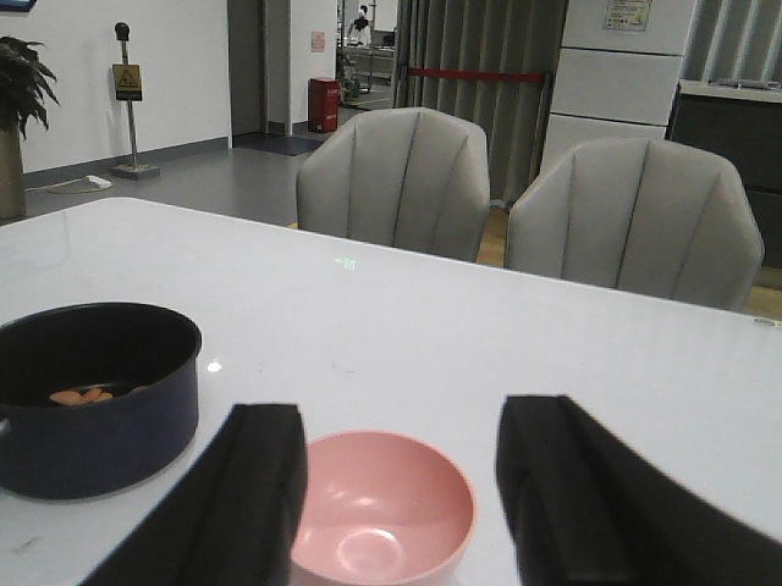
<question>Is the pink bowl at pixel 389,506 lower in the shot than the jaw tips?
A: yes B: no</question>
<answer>A</answer>
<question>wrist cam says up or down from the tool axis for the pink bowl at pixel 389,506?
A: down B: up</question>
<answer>A</answer>
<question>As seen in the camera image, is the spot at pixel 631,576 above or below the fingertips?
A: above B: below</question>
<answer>B</answer>
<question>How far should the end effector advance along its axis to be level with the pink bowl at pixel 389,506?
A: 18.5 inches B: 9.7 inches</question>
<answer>B</answer>
